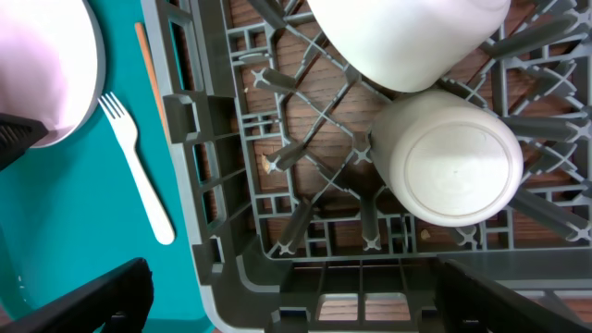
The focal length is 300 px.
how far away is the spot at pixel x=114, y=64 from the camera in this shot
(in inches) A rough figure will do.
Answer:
about 11 inches
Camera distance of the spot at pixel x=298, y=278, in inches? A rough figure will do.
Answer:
about 10 inches
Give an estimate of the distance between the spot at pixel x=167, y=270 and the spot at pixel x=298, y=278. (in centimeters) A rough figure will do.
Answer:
about 16 centimeters
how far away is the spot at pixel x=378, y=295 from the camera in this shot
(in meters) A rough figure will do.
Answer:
about 0.21 meters
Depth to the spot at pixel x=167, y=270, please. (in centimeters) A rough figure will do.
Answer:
about 32 centimeters
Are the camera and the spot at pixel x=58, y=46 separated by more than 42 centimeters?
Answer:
no
